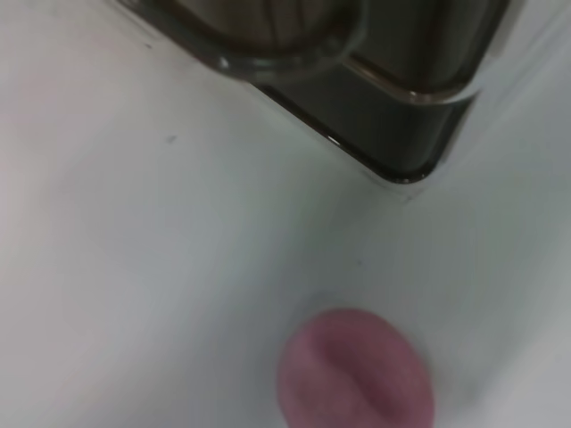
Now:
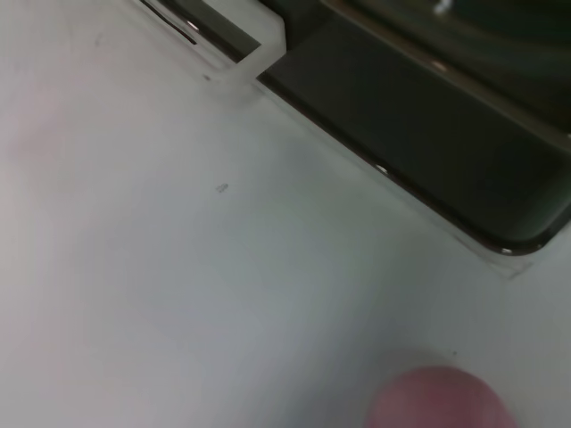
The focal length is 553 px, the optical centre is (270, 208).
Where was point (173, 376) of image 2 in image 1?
[139, 296]
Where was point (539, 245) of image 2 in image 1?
[423, 175]
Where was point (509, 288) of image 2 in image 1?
[407, 210]
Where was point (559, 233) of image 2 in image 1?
[442, 164]
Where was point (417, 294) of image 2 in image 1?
[334, 219]
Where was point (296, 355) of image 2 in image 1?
[239, 273]
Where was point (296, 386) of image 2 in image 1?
[240, 297]
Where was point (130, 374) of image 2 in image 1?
[104, 296]
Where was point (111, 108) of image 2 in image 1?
[69, 72]
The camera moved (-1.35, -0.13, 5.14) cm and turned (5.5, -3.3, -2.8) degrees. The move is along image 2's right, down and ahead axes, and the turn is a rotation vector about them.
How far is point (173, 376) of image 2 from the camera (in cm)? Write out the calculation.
Match in image 1: (139, 296)
Lens distortion: small
Corrected for the turn = (139, 296) rotated by (-5.5, 3.3, 2.8) degrees = (165, 344)
Parallax in y = 344 - 376 = -32 px
Pixels from centre = 344 - 208 = 136 px
Depth = (focal length · move down - pixels from centre · move ahead) / parallax = (553 · (-0.13) - 136 · 5.14) / (-32) = (-71.89 - 699.04) / (-32) = -770.93 / (-32) = 24.1 cm
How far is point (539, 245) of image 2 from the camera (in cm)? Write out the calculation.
Match in image 1: (423, 175)
Lens distortion: small
Corrected for the turn = (423, 175) rotated by (-5.5, 3.3, 2.8) degrees = (458, 236)
Parallax in x = 458 - 539 = -81 px
Pixels from centre = 458 - 270 = 188 px
Depth = (focal length · move right - pixels from centre · move ahead) / parallax = (553 · (-1.35) - 188 · 5.14) / (-81) = (-746.55 - 966.32) / (-81) = -1712.87 / (-81) = 21.1 cm
